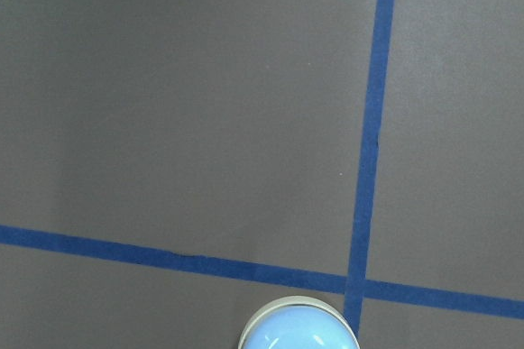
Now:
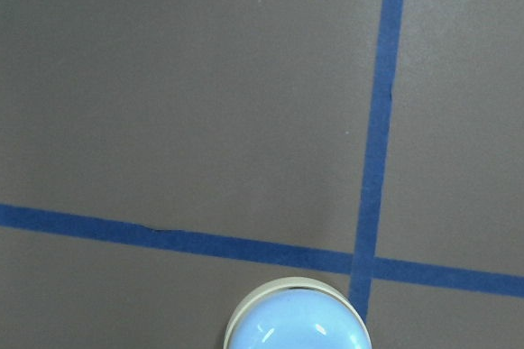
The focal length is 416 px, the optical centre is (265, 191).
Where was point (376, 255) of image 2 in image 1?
[366, 278]
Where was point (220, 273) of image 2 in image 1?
[234, 292]
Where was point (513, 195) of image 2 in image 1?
[484, 226]
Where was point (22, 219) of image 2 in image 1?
[74, 246]
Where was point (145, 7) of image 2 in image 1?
[174, 73]
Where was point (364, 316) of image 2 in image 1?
[356, 330]
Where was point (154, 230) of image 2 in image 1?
[180, 255]
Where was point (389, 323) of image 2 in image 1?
[378, 336]
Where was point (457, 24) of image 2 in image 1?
[433, 83]
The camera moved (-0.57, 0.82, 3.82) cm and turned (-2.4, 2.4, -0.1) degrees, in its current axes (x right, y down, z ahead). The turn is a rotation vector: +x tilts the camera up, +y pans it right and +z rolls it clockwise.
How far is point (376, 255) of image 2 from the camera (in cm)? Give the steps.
In image 1: (366, 278)
Lens distortion: small
Corrected for the turn = (366, 278) rotated by (2.4, -2.4, 0.1) degrees = (347, 259)
Disparity in x = 347 - 376 = -29 px
Pixels from centre = 347 - 265 = 82 px
Depth = (focal length * move right - pixels from centre * move ahead) / disparity = (416 * (-0.57) - 82 * 3.82) / (-29) = (-237.12 - 313.24) / (-29) = -550.36 / (-29) = 19.0 cm
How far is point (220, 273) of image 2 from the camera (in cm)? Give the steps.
In image 1: (234, 292)
Lens distortion: small
Corrected for the turn = (234, 292) rotated by (2.4, -2.4, 0.1) degrees = (217, 274)
Disparity in x = 217 - 220 = -3 px, too small to triangulate
Estimated depth: about 18.8 cm
